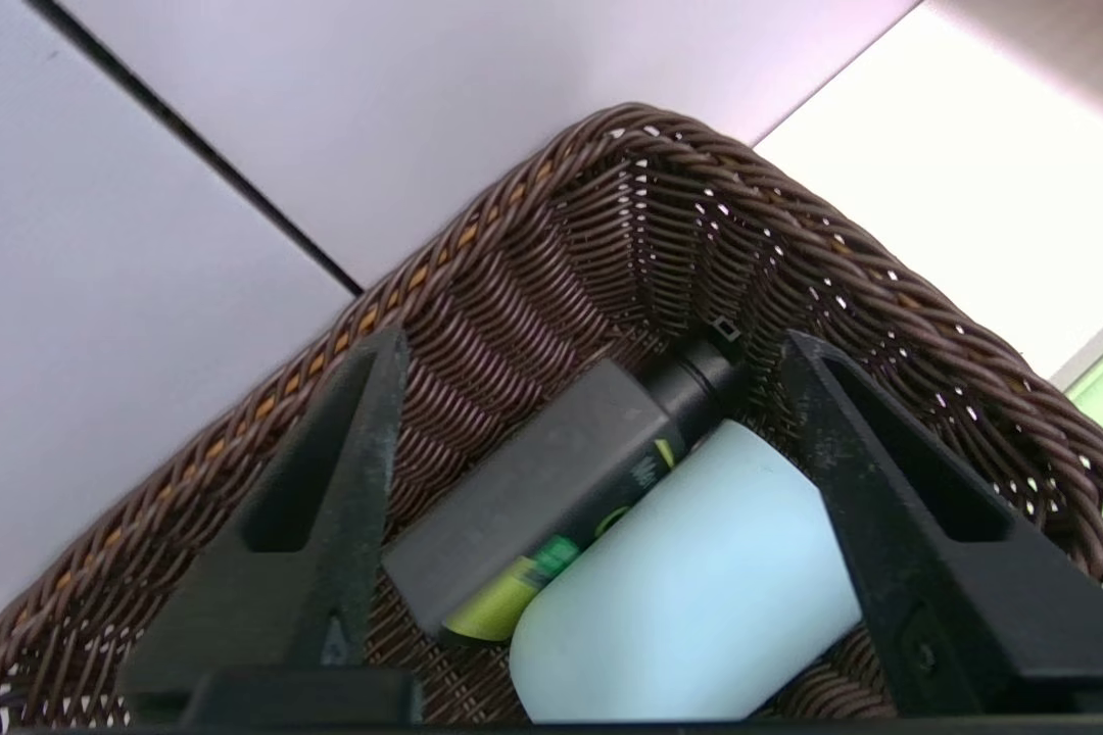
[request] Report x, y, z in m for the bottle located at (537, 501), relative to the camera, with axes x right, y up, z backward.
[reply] (-0.002, -0.042, -0.212)
